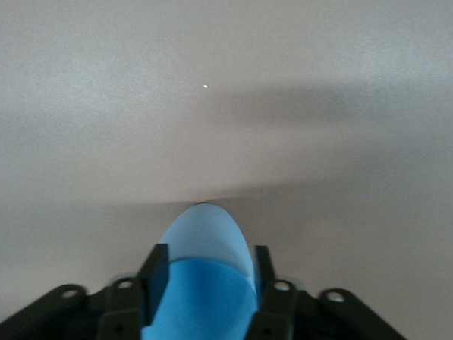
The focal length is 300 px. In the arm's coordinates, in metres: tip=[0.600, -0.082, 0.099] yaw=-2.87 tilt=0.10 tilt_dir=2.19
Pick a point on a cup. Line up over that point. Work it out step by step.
Cup: pixel (205, 272)
Going straight down, the gripper lands at: (210, 272)
Offset right in the picture ≈ -0.003 m
Offset up in the picture ≈ 0.003 m
Picture right, in the arm's axes = (cos(yaw), sin(yaw)) = (cos(-2.87), sin(-2.87)) = (-0.963, -0.268)
Picture up, in the arm's axes = (-sin(yaw), cos(yaw)) = (0.268, -0.963)
Move = offset right * picture right + offset up * picture up = -0.003 * (-0.963, -0.268) + 0.003 * (0.268, -0.963) = (0.004, -0.002) m
Target = tip + move = (0.600, -0.082) + (0.004, -0.002) = (0.604, -0.084) m
Distance to move = sqrt(0.004^2 + (-0.002)^2) = 0.004 m
Lined up before moving (within 0.02 m)? 0.004 < 0.02, so yes
